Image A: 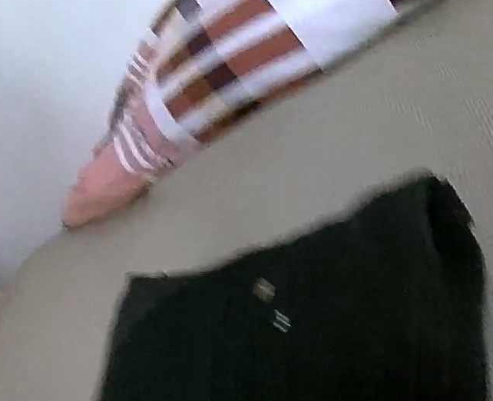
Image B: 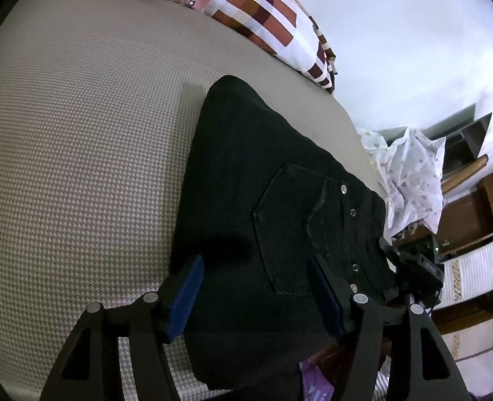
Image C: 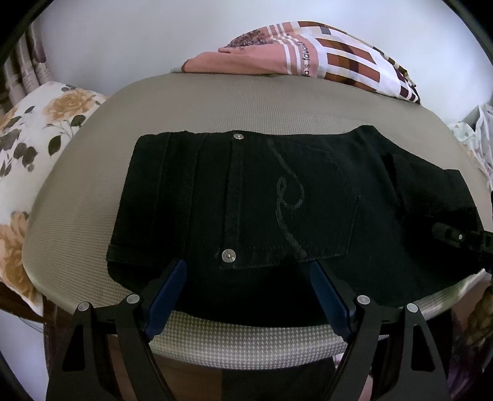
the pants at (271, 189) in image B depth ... 0.162 metres.
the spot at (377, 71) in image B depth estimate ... 0.568 metres.
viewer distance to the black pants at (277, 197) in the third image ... 0.152 metres.
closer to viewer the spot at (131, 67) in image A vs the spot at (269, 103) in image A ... The spot at (269, 103) in image A.
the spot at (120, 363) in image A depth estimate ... 0.291 metres.
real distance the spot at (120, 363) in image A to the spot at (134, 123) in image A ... 0.371 metres.
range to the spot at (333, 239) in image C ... 0.141 metres.
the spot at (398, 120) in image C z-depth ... 0.296 metres.
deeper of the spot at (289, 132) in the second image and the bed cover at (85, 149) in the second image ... The spot at (289, 132) in the second image.
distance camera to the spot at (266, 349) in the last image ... 0.113 metres.
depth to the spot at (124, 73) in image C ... 0.466 metres.
